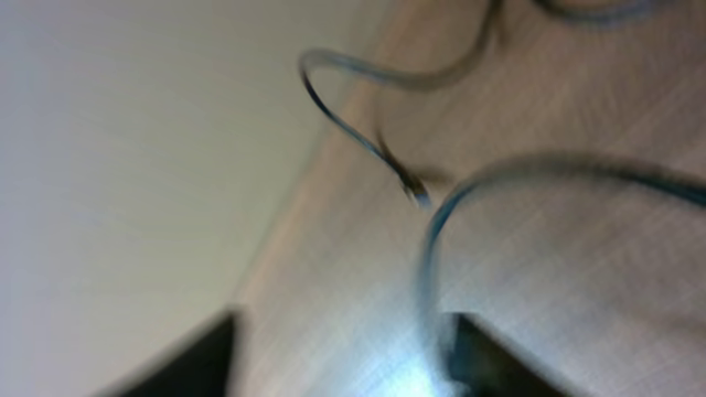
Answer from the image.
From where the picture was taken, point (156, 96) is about 0.292 meters away.
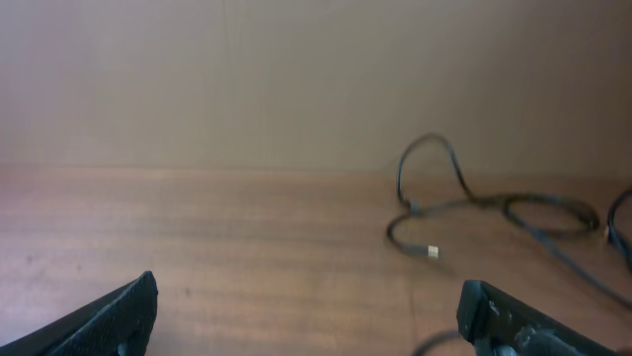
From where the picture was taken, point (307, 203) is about 0.530 meters away.
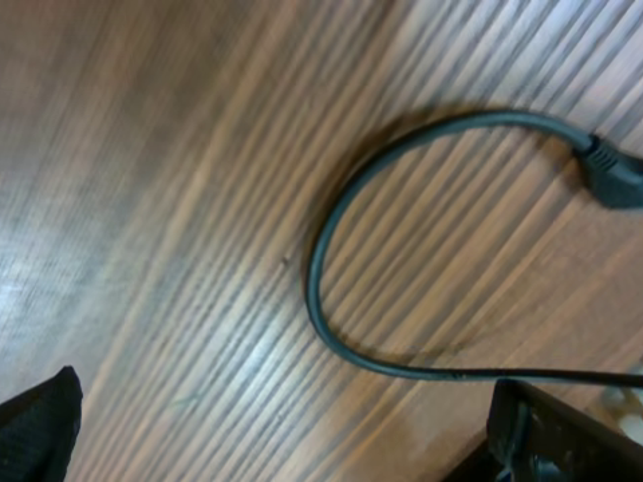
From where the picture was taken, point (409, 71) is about 0.131 meters away.
